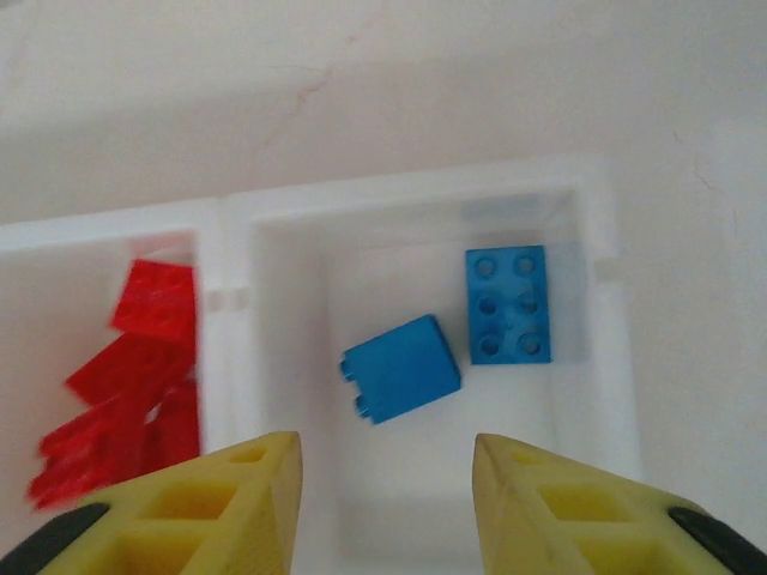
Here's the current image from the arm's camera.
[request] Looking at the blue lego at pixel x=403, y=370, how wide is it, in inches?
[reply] 1.5 in.
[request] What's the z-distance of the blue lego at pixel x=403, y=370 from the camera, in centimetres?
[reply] 18.4 cm.
